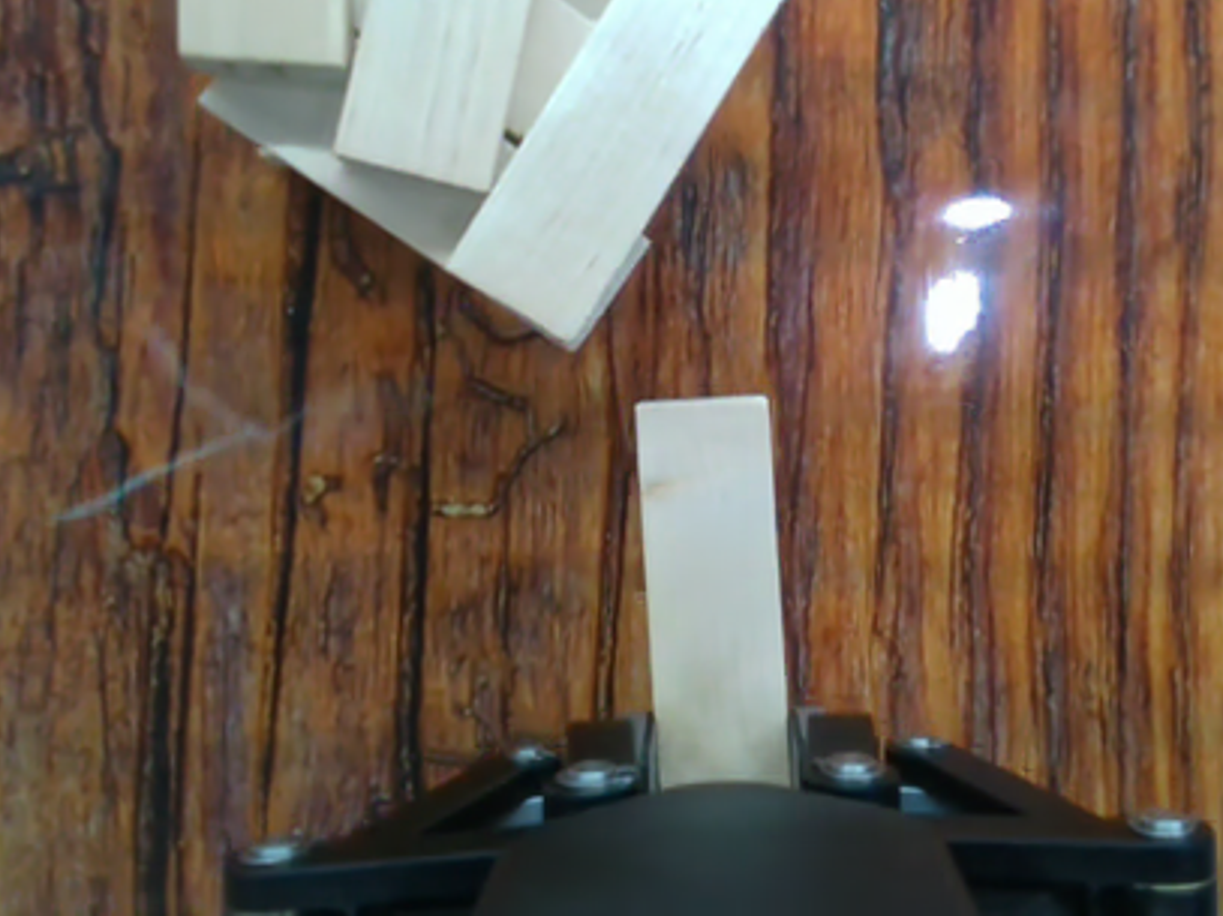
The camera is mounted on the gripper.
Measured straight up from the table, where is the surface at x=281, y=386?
0 millimetres
